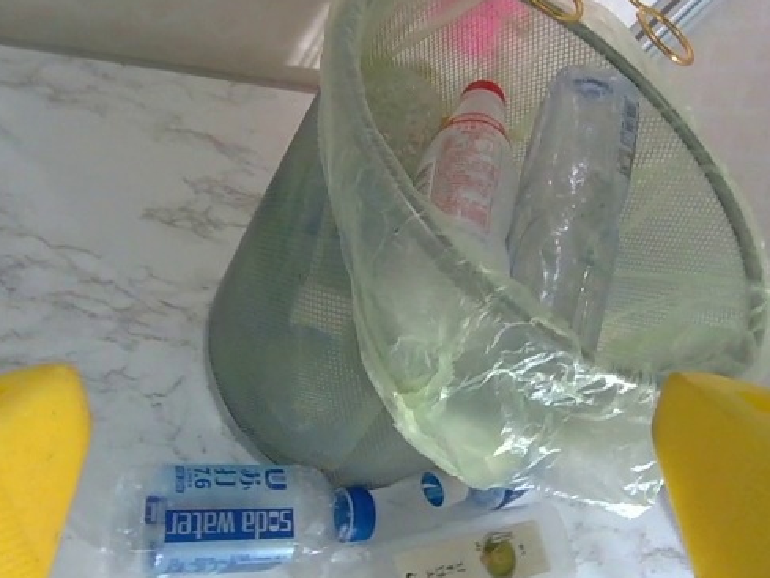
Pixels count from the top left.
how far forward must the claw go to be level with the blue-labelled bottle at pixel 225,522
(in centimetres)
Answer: 14.3 cm.
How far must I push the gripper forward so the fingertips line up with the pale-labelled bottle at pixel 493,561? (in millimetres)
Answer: 172 mm.
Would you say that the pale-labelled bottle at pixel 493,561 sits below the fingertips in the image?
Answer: Yes.
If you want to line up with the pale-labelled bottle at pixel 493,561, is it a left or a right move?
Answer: Right.
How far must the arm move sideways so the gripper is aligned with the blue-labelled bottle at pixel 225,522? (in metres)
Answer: 0.082 m left.
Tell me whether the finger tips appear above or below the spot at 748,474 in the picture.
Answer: Above.
